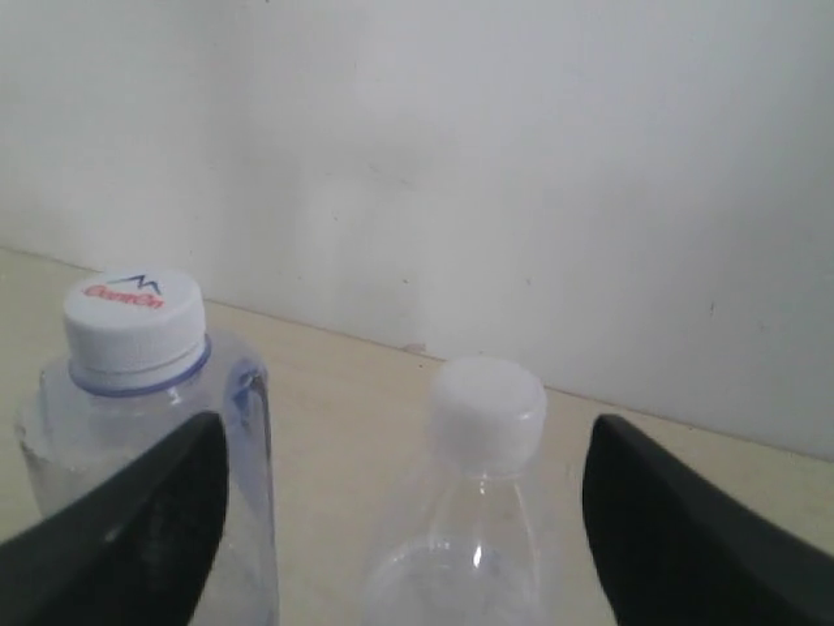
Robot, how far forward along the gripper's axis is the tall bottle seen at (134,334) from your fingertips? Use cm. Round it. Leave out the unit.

3

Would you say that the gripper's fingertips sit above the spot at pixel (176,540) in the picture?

yes

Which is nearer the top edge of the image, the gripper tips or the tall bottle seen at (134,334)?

the tall bottle seen at (134,334)

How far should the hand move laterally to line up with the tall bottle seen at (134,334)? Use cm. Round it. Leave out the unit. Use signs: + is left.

6

